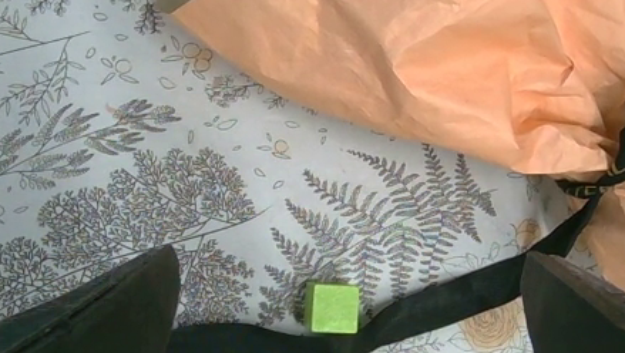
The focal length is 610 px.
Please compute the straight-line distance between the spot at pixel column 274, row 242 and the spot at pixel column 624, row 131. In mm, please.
196 mm

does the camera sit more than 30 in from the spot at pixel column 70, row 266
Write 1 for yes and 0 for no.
0

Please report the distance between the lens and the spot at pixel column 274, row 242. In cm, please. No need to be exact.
34 cm

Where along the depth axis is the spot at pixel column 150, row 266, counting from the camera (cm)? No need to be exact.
13 cm

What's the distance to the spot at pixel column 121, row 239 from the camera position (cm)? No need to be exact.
33 cm

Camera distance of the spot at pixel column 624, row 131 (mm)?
307 mm

